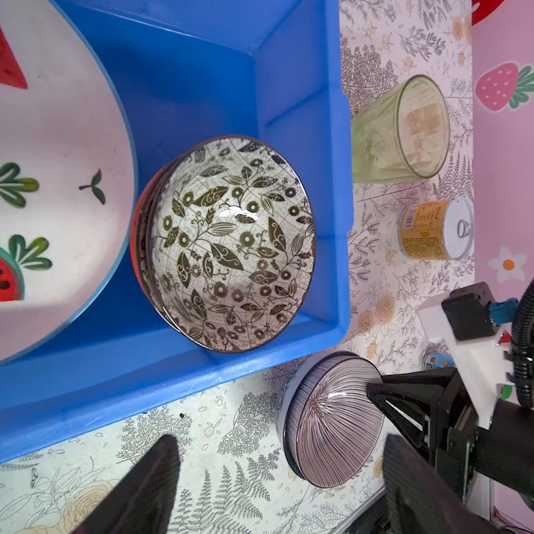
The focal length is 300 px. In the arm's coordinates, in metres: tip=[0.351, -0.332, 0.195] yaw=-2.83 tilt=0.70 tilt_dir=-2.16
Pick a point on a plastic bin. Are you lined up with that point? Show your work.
Plastic bin: at (213, 67)
Spot straight below the gripper: (191, 369)
Offset right in the picture ~ 0.047 m
Offset up in the picture ~ 0.209 m
Picture right, in the arm's axes = (cos(yaw), sin(yaw)) = (cos(-2.83), sin(-2.83)) = (-0.952, -0.307)
Picture up, in the arm's axes = (-sin(yaw), cos(yaw)) = (0.307, -0.952)
Move = offset right * picture right + offset up * picture up = 0.047 * (-0.952, -0.307) + 0.209 * (0.307, -0.952) = (0.019, -0.213) m
Goal = tip + move = (0.351, -0.332) + (0.019, -0.213) = (0.370, -0.545) m
Length of the move = sqrt(0.019**2 + (-0.213)**2) = 0.214 m
Lined up (within 0.02 m)? 0.214 >= 0.02, so no
